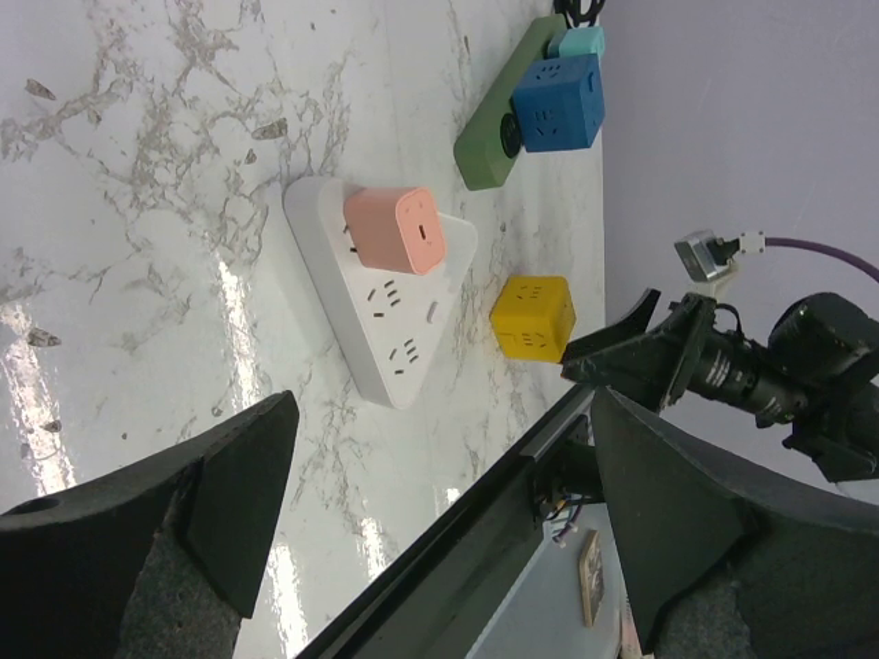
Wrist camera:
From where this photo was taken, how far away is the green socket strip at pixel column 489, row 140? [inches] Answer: ~17.0 inches.
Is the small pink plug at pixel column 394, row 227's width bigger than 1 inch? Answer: Yep.
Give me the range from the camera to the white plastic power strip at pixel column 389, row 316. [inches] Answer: ~12.7 inches.
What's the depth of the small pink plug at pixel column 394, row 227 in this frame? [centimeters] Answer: ~26.4 centimeters.
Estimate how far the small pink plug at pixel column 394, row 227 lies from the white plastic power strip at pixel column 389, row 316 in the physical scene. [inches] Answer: ~2.9 inches.
